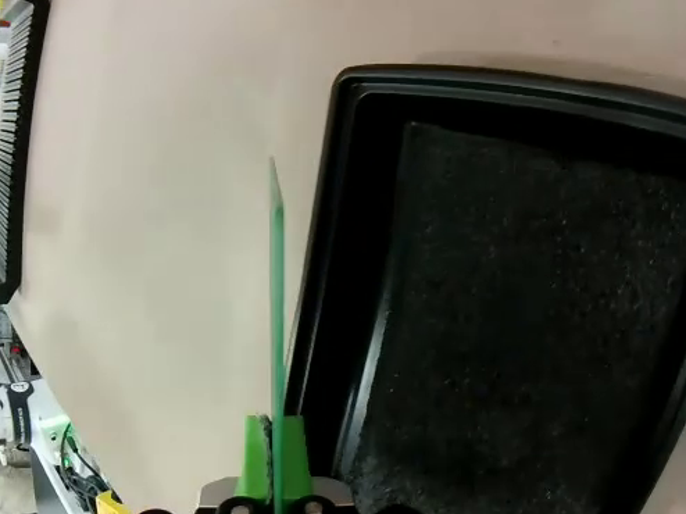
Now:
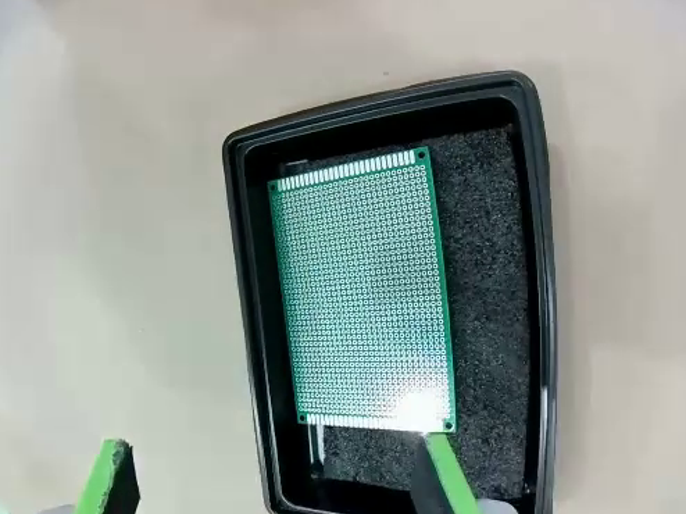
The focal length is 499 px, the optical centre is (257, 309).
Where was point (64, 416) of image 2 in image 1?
[143, 363]
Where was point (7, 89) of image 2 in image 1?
[139, 10]
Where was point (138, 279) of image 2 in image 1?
[233, 241]
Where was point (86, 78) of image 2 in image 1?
[214, 6]
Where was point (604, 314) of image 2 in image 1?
out of view
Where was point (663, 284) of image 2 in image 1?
out of view
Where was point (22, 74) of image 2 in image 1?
out of view
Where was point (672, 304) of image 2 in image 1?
out of view
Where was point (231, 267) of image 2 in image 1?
hidden
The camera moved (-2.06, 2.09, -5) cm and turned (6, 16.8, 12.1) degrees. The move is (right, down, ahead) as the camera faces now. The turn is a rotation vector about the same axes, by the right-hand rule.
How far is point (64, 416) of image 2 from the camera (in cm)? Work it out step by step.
Match in image 1: (143, 363)
Lens distortion: too large to triangulate
Estimated depth ~ 38.1 cm
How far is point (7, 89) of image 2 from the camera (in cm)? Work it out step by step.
Match in image 1: (139, 10)
Lens distortion: too large to triangulate
Estimated depth ~ 37.0 cm
